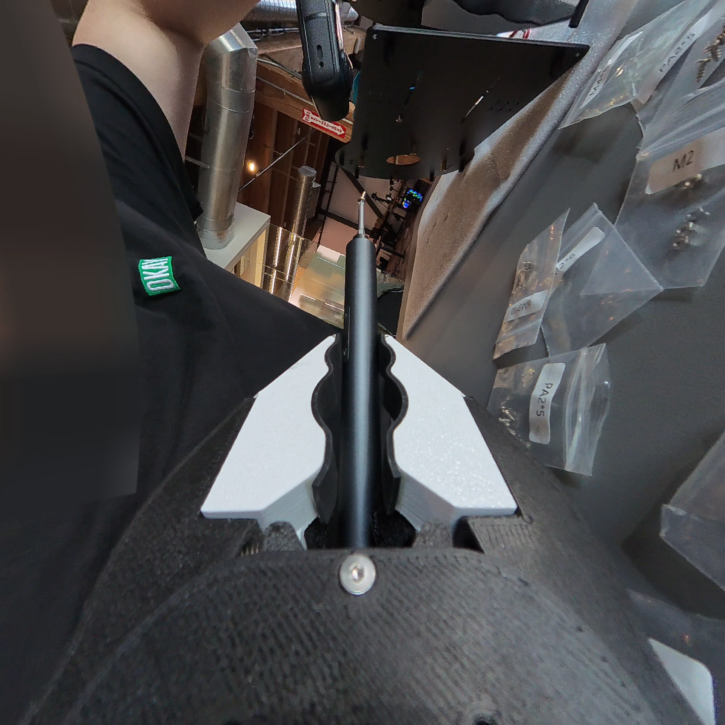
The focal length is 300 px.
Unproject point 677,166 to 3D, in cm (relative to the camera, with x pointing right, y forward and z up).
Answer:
(9.8, 9.4, 6.1)

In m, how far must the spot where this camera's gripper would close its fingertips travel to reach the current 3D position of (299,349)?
0.153

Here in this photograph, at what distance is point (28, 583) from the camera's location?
20.9 centimetres

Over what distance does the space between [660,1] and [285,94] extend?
3.862 m

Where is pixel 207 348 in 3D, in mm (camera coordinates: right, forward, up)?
(-127, 249, 11)

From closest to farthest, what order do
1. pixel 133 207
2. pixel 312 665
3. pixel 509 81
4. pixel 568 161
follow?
pixel 312 665 → pixel 568 161 → pixel 509 81 → pixel 133 207

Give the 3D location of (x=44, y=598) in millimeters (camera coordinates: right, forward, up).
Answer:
(-220, 211, -164)

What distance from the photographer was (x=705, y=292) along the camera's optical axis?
0.077 m

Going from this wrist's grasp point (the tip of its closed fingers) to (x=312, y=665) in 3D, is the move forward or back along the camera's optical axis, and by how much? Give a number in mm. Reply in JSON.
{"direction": "back", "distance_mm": 112}

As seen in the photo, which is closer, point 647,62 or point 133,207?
point 647,62

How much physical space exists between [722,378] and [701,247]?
38 mm

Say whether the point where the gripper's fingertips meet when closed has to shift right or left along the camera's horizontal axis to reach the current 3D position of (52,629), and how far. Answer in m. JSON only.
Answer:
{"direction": "left", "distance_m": 0.210}

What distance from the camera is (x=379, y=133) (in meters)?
0.288

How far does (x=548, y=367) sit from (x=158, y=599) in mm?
130

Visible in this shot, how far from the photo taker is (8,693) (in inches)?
5.30

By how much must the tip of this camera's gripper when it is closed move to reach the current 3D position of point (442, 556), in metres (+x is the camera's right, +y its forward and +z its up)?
(0.015, -0.101, -0.047)

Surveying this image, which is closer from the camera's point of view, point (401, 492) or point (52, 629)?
point (401, 492)

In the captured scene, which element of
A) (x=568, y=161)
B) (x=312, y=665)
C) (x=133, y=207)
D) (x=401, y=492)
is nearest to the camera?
(x=312, y=665)

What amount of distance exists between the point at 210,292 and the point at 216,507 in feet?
0.763

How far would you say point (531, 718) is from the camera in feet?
0.122

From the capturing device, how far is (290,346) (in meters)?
0.291

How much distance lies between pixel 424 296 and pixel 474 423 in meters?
0.260

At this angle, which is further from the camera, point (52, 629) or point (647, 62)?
point (52, 629)

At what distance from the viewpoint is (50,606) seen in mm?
211

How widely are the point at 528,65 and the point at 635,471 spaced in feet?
0.793

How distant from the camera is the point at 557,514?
0.206 feet

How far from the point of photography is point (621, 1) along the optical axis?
0.513ft
